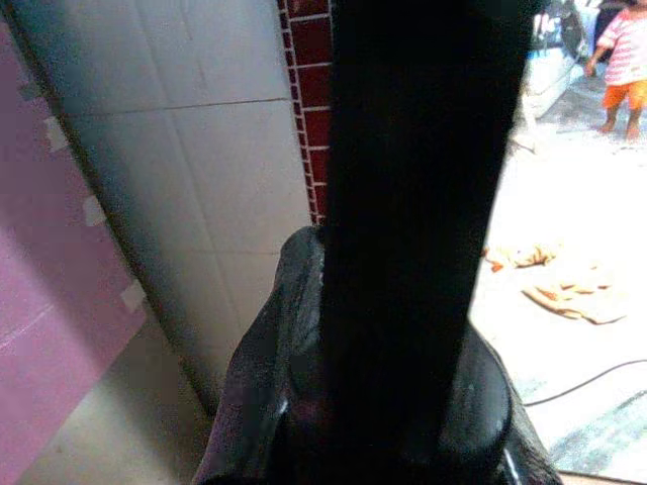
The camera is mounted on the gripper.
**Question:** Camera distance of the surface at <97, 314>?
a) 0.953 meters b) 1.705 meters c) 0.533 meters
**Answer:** c

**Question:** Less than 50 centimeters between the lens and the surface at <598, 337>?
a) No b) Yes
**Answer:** a

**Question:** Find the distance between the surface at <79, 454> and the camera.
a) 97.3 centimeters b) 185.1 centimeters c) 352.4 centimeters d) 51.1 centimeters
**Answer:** d

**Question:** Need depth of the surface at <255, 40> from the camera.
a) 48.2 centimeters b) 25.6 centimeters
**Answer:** a

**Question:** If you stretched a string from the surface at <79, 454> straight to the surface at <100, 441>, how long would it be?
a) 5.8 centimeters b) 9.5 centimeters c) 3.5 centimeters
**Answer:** c

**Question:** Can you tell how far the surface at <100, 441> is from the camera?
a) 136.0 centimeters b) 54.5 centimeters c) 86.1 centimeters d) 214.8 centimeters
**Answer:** b

